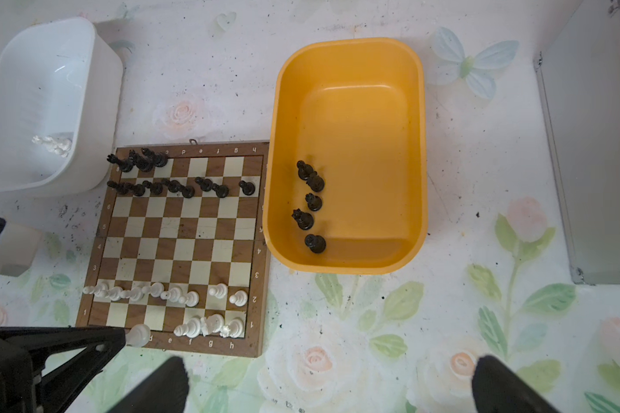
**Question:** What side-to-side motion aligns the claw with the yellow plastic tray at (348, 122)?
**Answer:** Just about 0.028 m right.

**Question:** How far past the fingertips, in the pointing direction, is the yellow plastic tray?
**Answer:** That'd be 0.321 m.

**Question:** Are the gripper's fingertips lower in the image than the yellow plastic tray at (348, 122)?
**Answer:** Yes.

